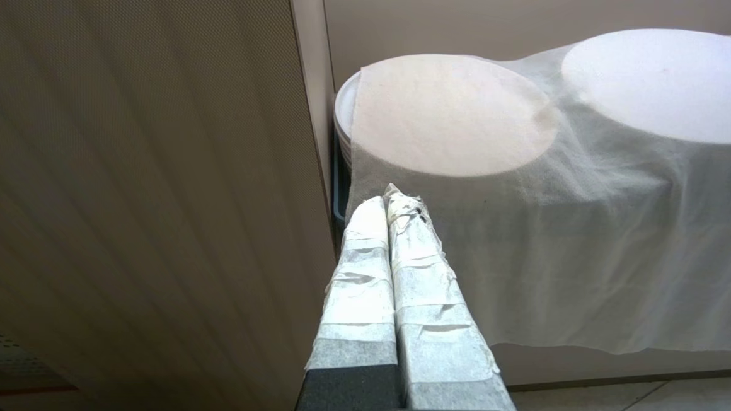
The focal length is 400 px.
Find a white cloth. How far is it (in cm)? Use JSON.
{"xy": [596, 237], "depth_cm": 40.2}
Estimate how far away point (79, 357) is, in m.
0.523
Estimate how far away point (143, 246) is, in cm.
37.5
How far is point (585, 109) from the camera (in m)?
0.425
